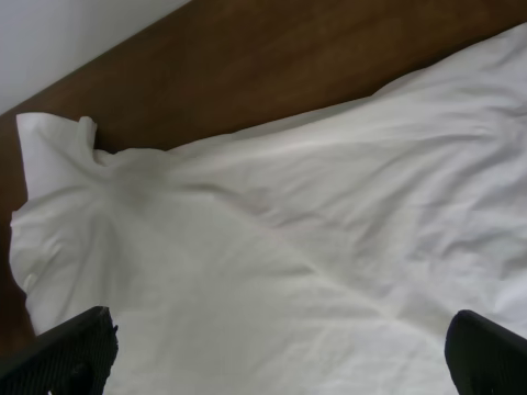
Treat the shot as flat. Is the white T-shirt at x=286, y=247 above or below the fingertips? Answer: In the shot, the white T-shirt at x=286, y=247 is above the fingertips.
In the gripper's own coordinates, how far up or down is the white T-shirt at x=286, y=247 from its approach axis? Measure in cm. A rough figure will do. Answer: It's 11 centimeters down in the gripper's frame.
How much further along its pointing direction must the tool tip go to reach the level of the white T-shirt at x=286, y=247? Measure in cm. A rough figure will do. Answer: Looks like 21 centimeters.
